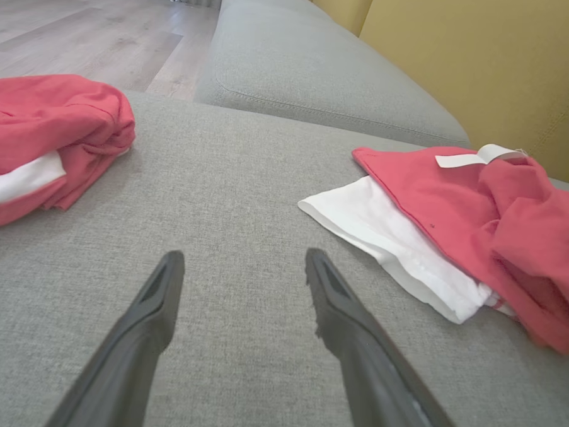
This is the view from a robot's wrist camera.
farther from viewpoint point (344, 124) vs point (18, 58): point (18, 58)
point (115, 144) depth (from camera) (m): 0.21
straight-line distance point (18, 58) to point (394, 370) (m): 1.75
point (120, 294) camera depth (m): 0.15
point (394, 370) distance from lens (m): 0.07
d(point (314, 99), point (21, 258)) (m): 0.52
